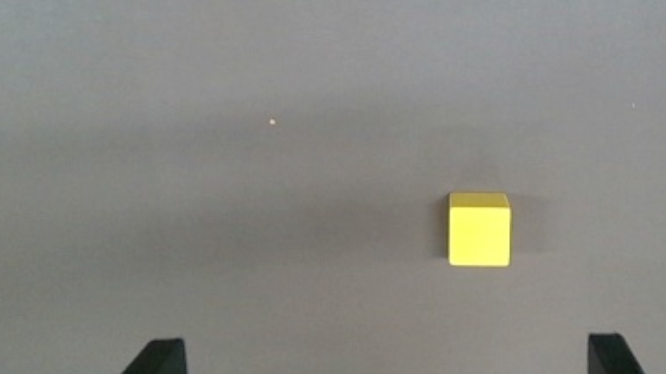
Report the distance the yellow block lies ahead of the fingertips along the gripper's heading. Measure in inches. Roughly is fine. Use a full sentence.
The approach-axis offset between the TCP and the yellow block is 15 inches.
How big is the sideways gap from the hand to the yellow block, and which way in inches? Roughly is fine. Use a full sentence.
The arm's lateral step to align the jaws with the yellow block is 2 inches right.
